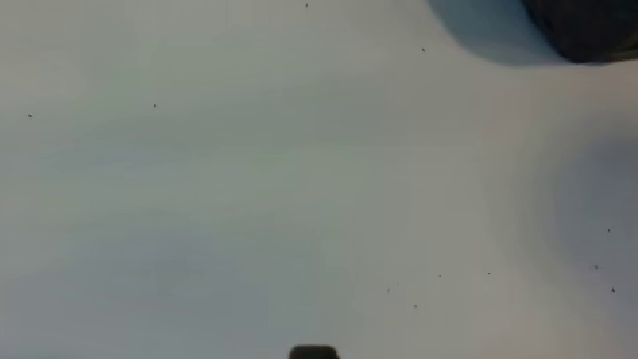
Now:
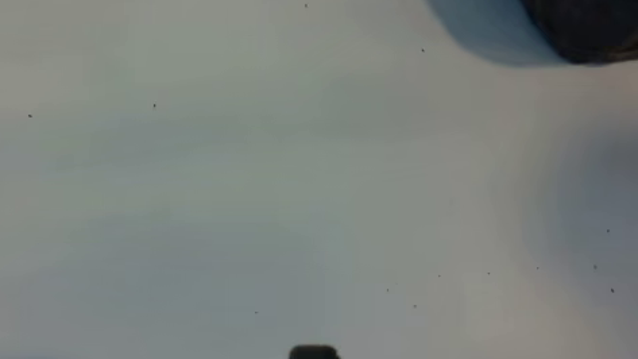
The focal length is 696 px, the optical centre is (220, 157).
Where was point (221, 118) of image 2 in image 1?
[221, 117]
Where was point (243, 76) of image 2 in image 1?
[243, 75]
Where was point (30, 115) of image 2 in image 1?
[29, 115]
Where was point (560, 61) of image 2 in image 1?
[560, 60]
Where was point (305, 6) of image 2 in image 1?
[305, 5]
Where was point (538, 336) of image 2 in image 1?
[538, 336]
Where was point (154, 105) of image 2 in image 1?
[154, 105]
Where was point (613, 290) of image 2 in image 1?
[612, 290]
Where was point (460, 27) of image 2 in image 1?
[460, 26]
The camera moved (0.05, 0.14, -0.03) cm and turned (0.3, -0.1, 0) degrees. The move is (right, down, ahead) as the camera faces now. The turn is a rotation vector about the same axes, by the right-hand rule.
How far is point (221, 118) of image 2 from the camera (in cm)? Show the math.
Match in image 1: (221, 117)
Lens distortion: small
Corrected for the turn = (221, 117) rotated by (-0.3, 0.1, 0) degrees = (222, 121)
Shift in y = 121 - 118 = 3 px, too small to triangulate
Depth ≈ 34.2 cm
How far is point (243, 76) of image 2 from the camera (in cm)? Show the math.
Match in image 1: (243, 75)
Lens distortion: small
Corrected for the turn = (243, 75) rotated by (-0.3, 0.1, 0) degrees = (244, 79)
Shift in y = 79 - 76 = 3 px, too small to triangulate
Depth ≈ 35.5 cm
